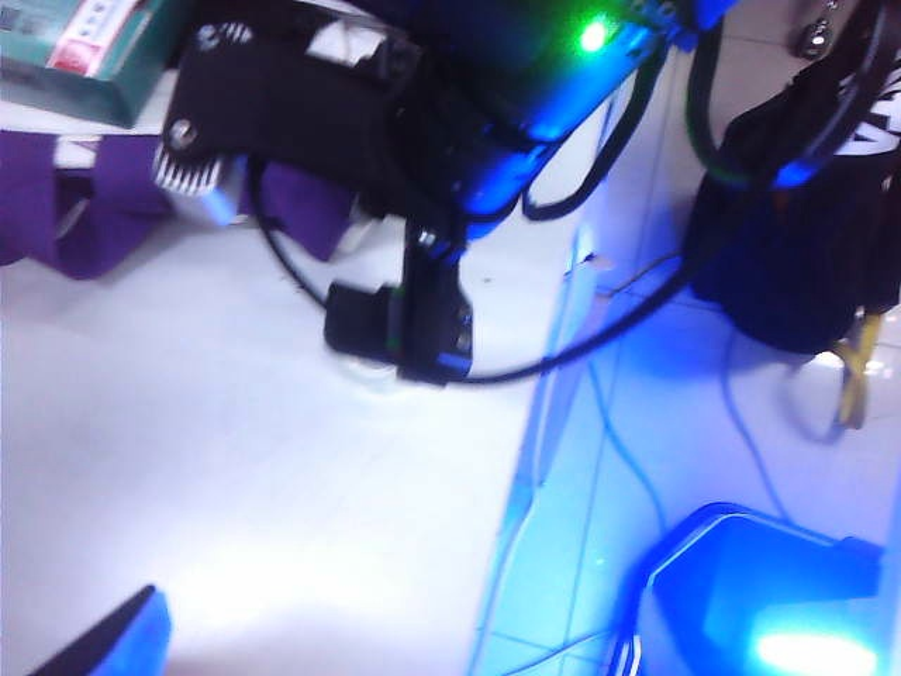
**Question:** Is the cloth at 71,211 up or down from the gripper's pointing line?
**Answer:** down

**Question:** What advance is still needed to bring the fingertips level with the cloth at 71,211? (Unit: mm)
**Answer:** 278

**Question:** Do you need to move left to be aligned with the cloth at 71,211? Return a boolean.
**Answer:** true

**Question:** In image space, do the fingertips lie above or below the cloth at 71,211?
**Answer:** below

